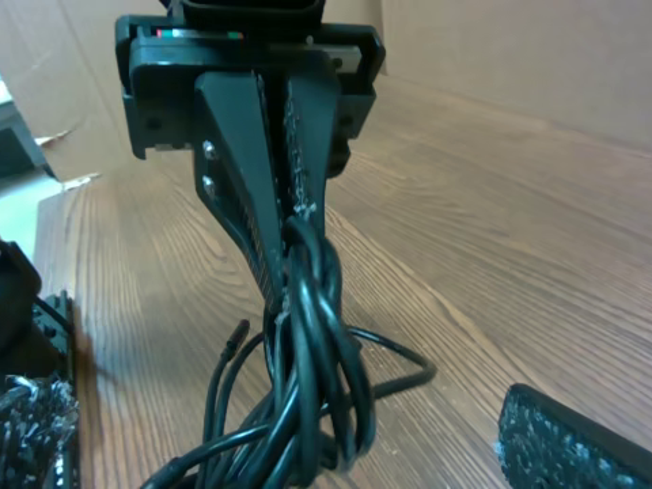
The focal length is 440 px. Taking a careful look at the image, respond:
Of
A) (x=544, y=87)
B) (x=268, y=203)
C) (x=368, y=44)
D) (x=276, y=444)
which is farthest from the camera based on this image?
(x=544, y=87)

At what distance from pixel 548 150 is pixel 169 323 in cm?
55.7

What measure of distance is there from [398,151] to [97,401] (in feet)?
1.791

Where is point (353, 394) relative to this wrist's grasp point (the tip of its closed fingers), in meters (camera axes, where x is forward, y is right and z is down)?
(0.002, 0.014, -0.002)

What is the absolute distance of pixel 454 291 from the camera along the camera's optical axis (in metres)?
0.454

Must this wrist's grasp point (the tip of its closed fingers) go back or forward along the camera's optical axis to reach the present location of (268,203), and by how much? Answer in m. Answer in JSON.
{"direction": "forward", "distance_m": 0.042}

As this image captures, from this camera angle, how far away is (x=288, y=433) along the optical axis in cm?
9.4

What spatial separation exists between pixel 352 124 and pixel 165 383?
1.088 ft

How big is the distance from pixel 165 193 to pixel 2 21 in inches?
15.43

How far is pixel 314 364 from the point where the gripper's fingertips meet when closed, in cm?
1.0

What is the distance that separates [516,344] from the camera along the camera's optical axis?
0.393 metres

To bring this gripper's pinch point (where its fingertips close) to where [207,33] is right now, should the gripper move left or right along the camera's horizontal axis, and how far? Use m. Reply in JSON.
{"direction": "left", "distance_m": 0.033}

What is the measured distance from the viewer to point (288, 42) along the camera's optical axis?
0.159m

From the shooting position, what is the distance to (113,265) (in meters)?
0.594

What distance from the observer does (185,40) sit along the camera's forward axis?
0.477ft

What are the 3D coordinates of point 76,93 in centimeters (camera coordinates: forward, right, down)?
(78.7, -46.9, -28.5)

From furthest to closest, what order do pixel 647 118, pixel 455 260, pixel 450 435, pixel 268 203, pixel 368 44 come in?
1. pixel 647 118
2. pixel 455 260
3. pixel 450 435
4. pixel 368 44
5. pixel 268 203

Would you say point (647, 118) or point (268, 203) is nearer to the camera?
point (268, 203)

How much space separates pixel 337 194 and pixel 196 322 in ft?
0.904

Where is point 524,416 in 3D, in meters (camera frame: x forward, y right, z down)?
(0.088, 0.038, 0.033)

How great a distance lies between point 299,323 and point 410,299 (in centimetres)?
36.7

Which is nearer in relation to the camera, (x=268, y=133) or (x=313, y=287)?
(x=313, y=287)

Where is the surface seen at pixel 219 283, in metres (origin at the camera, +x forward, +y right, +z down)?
(0.525, -0.129, 0.047)

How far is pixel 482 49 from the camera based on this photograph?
0.764 m

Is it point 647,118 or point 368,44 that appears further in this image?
point 647,118

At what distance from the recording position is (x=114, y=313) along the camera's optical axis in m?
0.509

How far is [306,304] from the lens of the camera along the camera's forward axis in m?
0.102
